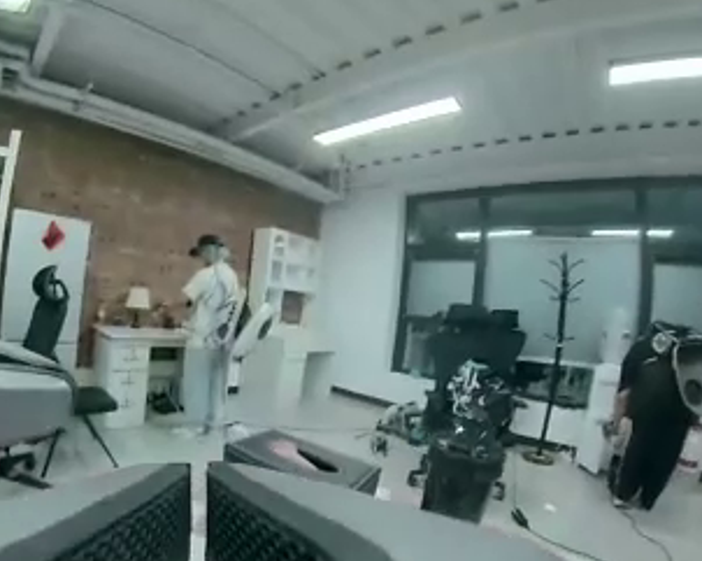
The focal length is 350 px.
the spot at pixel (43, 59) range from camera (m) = 1.61
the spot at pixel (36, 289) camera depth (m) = 1.26
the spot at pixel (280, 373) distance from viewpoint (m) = 3.46
